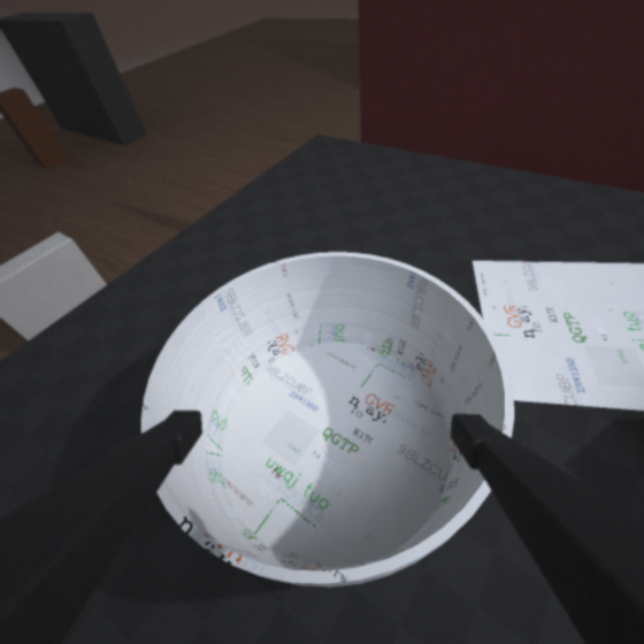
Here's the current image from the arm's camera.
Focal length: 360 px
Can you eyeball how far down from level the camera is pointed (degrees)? 49
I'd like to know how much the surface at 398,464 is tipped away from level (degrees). 0
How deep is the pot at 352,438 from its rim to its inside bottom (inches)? 4.5
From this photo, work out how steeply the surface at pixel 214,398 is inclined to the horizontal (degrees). 80
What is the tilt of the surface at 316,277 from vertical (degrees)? 3
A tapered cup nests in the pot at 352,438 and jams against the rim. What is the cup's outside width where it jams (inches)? 9.6
